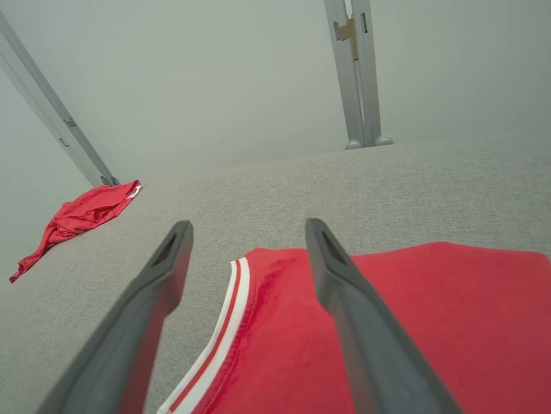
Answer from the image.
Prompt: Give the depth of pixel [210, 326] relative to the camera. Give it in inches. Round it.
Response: Maybe 10 in.

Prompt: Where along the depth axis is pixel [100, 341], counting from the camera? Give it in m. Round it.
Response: Its depth is about 0.06 m.

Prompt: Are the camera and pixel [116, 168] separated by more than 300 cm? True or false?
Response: false

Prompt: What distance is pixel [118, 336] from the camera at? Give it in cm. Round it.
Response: The depth is 6 cm.

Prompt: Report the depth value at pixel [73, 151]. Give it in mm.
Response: About 975 mm from the camera.

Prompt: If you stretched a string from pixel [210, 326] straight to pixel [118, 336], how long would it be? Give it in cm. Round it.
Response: Just about 20 cm.

